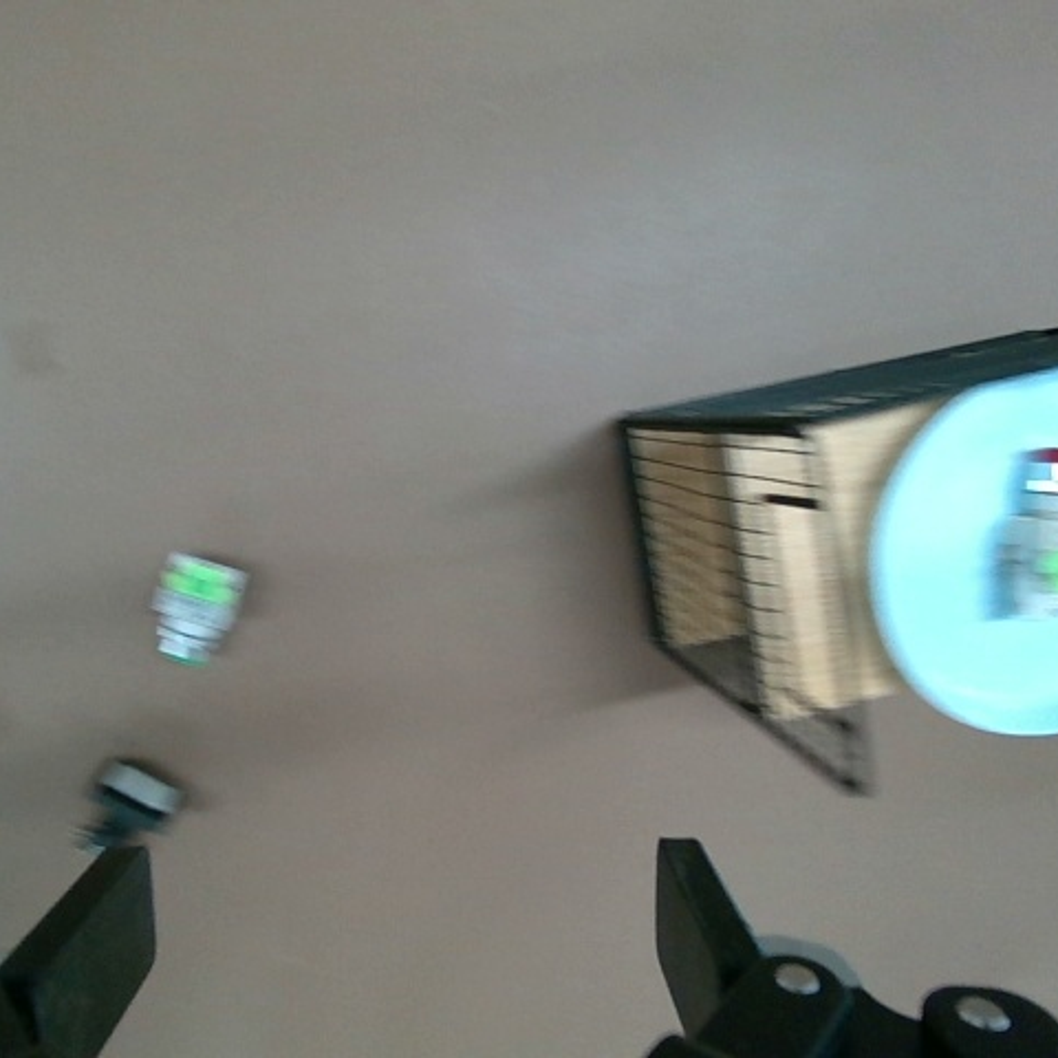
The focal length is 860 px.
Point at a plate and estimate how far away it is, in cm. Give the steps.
Location: (1008, 673)
Endpoints: (1015, 380), (1015, 732)
Span in pixels = 732 - 380 = 352 px
Physical span: about 17.6 cm
Depth = focal length * physical span / span in pixels = 860 * 17.6 / 352 = 43.0 cm
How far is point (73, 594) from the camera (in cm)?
53.4
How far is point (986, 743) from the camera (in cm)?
62.5
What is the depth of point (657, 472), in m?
0.516
